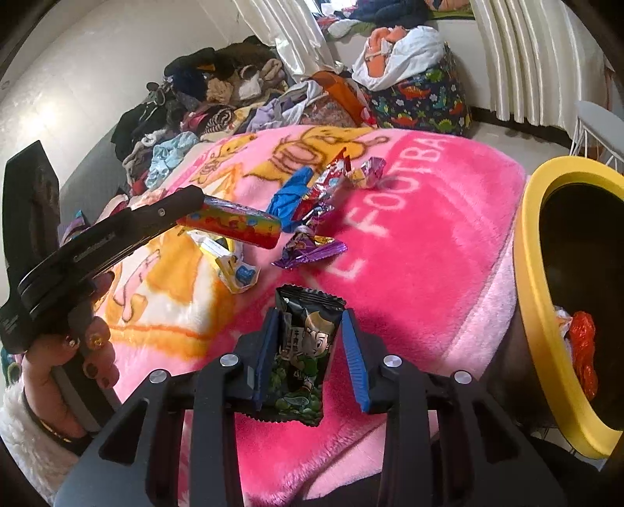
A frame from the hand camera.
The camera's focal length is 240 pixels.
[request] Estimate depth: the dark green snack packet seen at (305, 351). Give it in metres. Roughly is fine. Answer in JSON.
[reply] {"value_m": 0.11}
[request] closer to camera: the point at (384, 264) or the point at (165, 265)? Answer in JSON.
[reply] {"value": "point at (384, 264)"}
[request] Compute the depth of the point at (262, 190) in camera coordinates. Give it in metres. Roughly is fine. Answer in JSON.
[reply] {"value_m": 0.32}
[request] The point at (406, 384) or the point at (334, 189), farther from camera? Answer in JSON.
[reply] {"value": "point at (334, 189)"}
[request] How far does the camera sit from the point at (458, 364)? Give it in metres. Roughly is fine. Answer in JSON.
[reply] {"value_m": 0.13}
